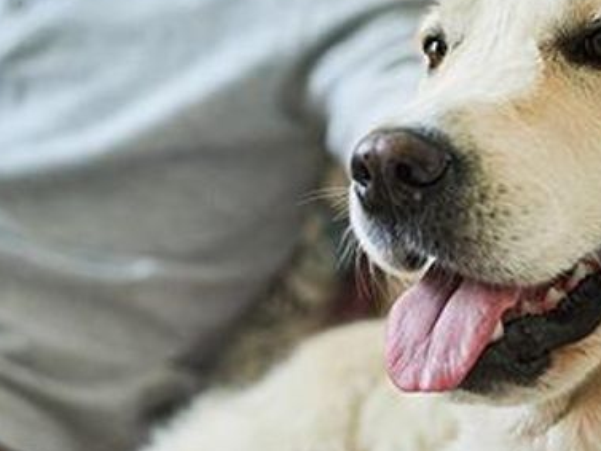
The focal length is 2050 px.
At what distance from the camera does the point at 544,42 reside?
1375 mm

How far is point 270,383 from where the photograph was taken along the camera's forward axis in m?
1.90

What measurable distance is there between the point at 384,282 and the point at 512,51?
0.61 metres

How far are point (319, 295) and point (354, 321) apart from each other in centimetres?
8

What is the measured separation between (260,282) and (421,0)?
1.16 ft

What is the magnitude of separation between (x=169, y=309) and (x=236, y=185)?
148 millimetres

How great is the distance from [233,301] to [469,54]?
796 millimetres

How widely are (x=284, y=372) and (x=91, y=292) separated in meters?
0.32

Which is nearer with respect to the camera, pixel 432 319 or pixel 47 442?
pixel 432 319

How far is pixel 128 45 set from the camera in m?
2.20

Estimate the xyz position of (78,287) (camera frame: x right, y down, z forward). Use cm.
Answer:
(-23, 6, 213)

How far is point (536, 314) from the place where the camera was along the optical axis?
1322 mm

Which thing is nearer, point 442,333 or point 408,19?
point 442,333

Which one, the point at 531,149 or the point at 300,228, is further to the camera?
the point at 300,228

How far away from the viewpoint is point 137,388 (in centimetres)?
213

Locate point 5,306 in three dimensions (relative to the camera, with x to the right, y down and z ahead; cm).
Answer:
(-31, 8, 213)

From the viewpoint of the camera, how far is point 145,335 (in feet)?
7.04

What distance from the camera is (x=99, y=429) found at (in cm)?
209

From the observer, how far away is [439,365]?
1322 millimetres

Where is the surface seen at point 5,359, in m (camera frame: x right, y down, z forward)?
(-0.30, 0.14, 2.09)

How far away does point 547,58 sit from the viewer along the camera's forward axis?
4.49 ft
